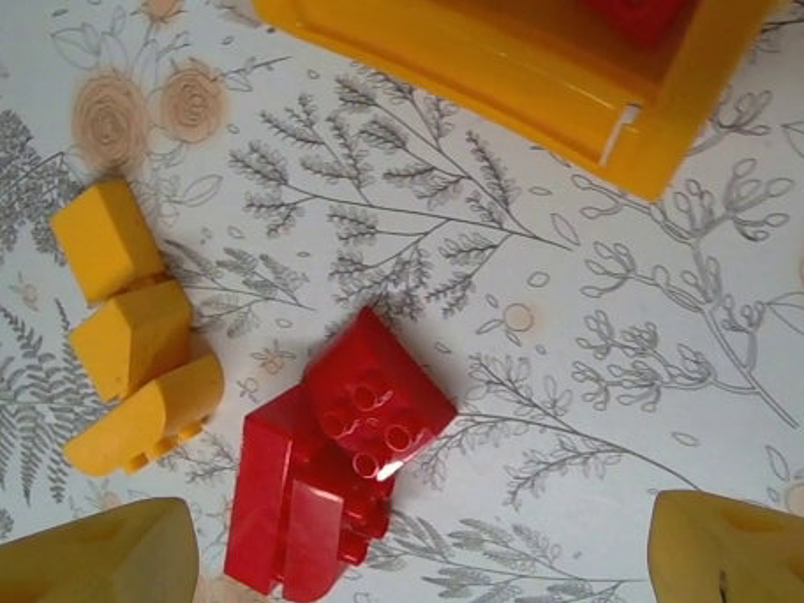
If this picture were rotated 90 degrees clockwise, which of the orange-yellow brick at pixel (x=133, y=342) or the yellow lego at pixel (x=101, y=230) would be further left? -> the orange-yellow brick
If the gripper ignored the item closer to the image's top edge, which of the orange-yellow brick at pixel (x=133, y=342) or the yellow lego at pixel (x=101, y=230) would it pick? -> the orange-yellow brick
If the arm reached for the image centre instead of the yellow lego at pixel (x=101, y=230), which way would it need to shift to reach the yellow lego at pixel (x=101, y=230), left or right? -> left
